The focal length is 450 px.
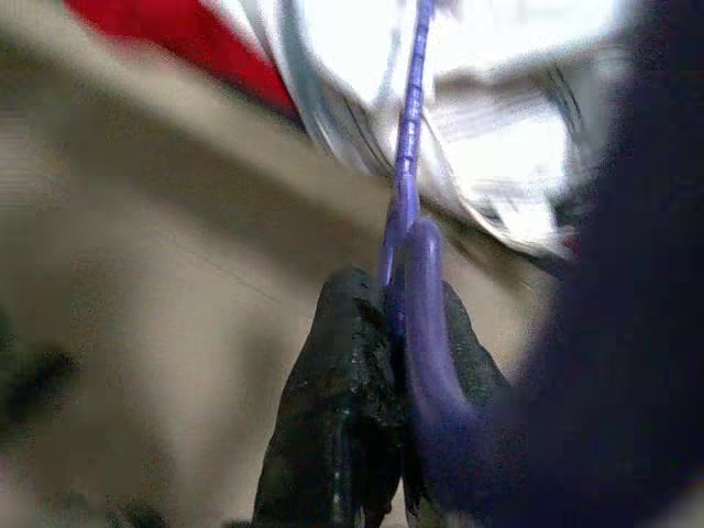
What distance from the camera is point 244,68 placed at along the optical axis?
0.640ft

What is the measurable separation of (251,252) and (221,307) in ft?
0.448

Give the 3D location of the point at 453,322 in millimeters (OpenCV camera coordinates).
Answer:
(16, 9, 70)

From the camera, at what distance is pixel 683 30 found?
0.072 m

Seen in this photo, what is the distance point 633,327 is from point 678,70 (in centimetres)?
4.1

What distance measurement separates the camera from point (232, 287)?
88.8 cm

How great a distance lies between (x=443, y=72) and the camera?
0.620 feet

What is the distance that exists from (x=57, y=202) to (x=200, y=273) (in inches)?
12.25

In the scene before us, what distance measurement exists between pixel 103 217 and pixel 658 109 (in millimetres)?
975

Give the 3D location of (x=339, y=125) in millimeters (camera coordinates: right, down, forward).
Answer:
(-5, -57, 183)

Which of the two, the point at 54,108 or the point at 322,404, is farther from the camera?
the point at 54,108

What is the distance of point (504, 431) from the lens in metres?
0.063

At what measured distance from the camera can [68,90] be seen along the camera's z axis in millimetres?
965

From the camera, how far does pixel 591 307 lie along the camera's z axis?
0.221 ft

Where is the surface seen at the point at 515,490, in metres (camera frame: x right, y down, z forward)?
(0.024, 0.033, 0.063)

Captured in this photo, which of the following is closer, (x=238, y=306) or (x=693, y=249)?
(x=693, y=249)

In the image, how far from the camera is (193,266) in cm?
88.4

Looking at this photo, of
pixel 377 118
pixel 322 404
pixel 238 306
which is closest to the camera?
pixel 322 404

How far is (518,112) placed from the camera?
21.3 centimetres

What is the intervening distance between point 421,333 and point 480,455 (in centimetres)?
1.9

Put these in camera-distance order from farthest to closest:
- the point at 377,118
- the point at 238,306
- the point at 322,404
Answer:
1. the point at 238,306
2. the point at 377,118
3. the point at 322,404

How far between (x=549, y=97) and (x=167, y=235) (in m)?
0.827

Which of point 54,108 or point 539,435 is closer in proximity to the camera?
point 539,435
